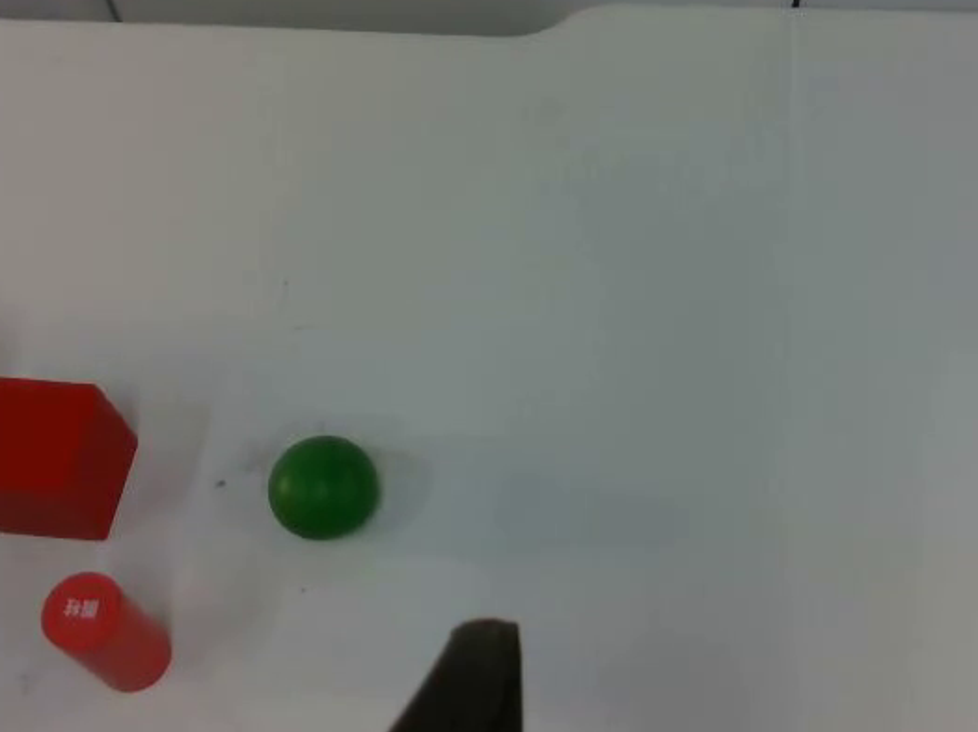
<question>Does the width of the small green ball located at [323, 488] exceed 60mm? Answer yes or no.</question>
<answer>No.</answer>
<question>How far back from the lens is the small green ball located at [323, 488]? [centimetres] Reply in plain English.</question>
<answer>From the viewpoint of this photo, the small green ball located at [323, 488] is 45.5cm away.</answer>
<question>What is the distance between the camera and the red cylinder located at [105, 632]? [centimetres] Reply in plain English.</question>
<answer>From the lens, the red cylinder located at [105, 632] is about 40.1cm away.</answer>
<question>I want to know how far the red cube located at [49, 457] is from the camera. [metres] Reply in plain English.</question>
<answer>In camera coordinates, the red cube located at [49, 457] has a depth of 0.447m.</answer>
